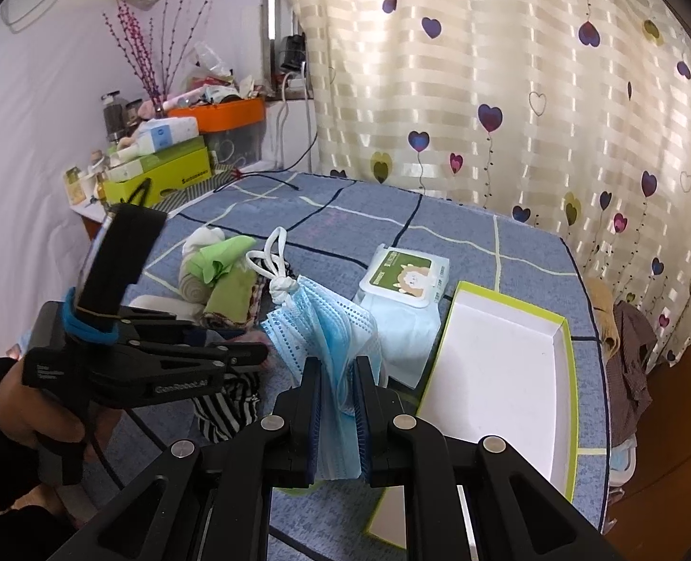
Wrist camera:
**Which one is more in the foreground, the box at pixel (x=567, y=347) or the surface at (x=336, y=346)?**
the surface at (x=336, y=346)

**Which object has the greater depth, the surface at (x=387, y=511) or the surface at (x=162, y=219)?**
the surface at (x=387, y=511)

**What's the front-to-back distance from the surface at (x=483, y=209) to the surface at (x=303, y=128), relative to the camera?**
approximately 7.8 inches

**Estimate depth: the surface at (x=239, y=155).**
approximately 30.9 inches

**In this photo, does the surface at (x=230, y=230) lie less than 9 inches from the point the shot was taken from?**
nope

